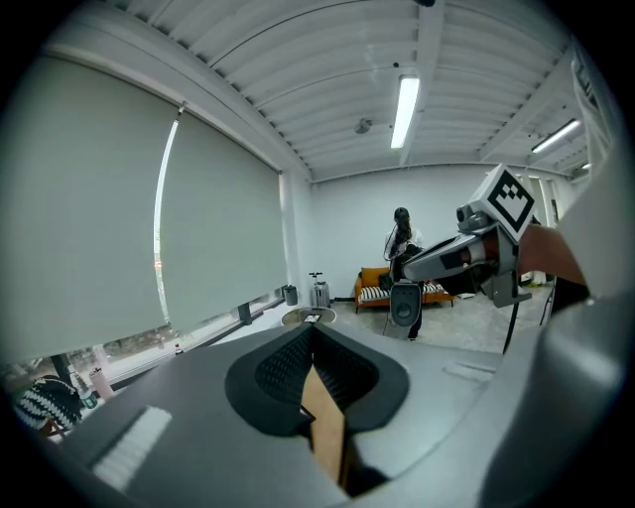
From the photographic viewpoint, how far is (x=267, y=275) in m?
1.918

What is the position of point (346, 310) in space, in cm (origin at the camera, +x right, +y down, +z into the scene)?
(61.3, 111.9, 274.2)

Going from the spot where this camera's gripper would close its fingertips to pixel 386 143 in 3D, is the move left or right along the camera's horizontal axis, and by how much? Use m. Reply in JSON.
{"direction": "right", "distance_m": 1.254}

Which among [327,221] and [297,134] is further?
[327,221]

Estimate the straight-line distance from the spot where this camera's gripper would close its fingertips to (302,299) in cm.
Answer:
237.9

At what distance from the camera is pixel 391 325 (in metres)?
1.910

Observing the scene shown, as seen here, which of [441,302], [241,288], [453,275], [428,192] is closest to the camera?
[453,275]

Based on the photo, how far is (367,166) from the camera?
9.191 ft

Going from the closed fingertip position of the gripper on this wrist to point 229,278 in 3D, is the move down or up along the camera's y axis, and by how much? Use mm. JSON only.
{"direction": "down", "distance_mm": 206}

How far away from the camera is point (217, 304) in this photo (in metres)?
1.178

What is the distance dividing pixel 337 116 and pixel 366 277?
276.9cm

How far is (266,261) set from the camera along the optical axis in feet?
6.305

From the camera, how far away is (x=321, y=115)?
5.203 feet

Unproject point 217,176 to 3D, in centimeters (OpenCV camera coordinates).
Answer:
(-97.5, -76.5, 125.8)

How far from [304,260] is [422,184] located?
9.545 ft

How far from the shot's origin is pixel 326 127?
1821 mm

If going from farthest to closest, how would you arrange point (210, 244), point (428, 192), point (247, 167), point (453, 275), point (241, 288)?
point (428, 192), point (247, 167), point (241, 288), point (210, 244), point (453, 275)

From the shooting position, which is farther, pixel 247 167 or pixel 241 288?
pixel 247 167

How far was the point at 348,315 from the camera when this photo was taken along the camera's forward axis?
2.521 meters

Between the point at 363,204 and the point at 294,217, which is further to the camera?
the point at 363,204

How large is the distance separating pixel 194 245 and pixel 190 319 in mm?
599

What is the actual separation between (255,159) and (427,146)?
3.045m

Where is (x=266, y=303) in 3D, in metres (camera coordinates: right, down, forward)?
(-0.722, 0.763, 2.112)

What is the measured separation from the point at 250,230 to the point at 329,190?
7.325ft

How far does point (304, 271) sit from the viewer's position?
2.526m

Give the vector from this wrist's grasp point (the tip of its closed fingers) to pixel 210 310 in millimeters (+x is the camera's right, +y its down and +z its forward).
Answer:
(-909, 450, 989)

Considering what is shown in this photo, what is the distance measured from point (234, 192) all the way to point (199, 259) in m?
0.827
